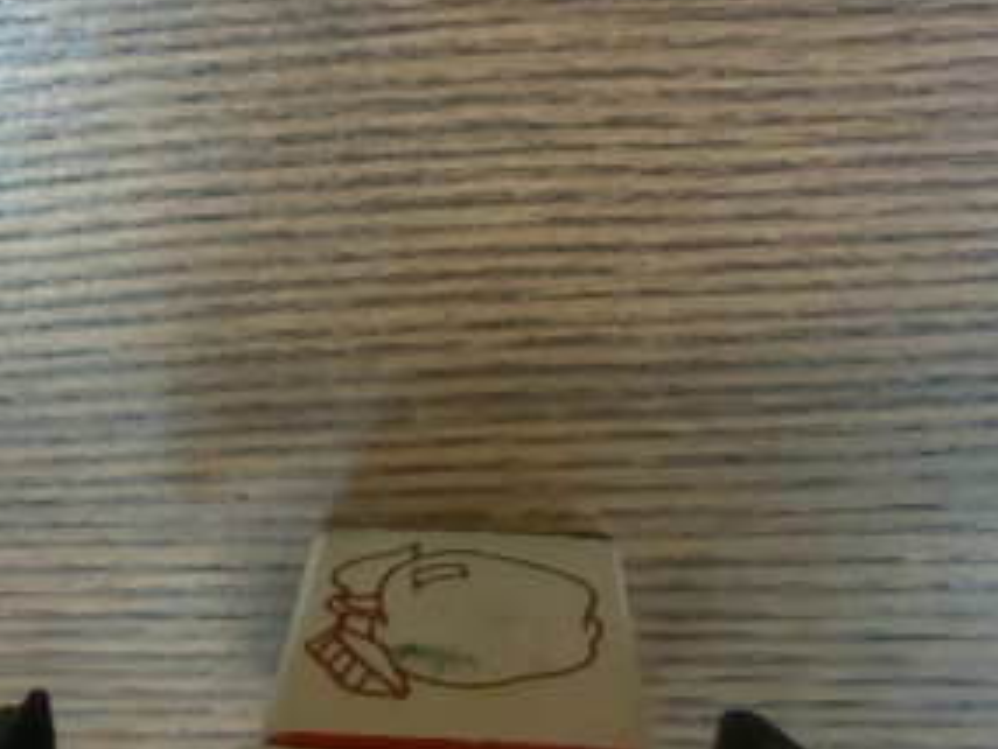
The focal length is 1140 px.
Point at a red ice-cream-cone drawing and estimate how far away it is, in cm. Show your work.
Location: (453, 617)
Edges: (332, 627), (597, 601)
Apparent size = √((597 − 332)² + (627 − 601)²) = 266 px
Real size ≈ 2.4 cm
Distance from the camera = focal length × real size / apparent size = 1140 × 2.4 / 266 = 10.3 cm
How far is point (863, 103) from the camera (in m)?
0.094
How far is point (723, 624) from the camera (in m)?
0.114
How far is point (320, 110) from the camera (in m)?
0.099
